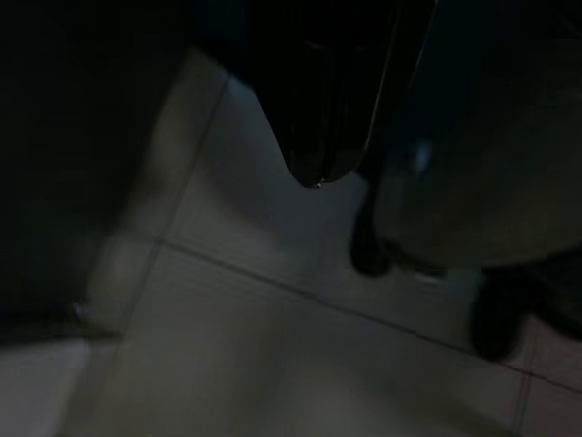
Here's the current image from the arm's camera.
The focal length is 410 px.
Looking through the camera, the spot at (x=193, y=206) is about 23.9 inches away.
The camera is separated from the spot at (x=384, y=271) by 22.6 inches.
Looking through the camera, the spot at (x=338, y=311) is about 22.5 inches away.
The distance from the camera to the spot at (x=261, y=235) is 23.4 inches.
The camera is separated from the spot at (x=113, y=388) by 22.1 inches.
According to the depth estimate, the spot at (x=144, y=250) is 23.6 inches from the camera.
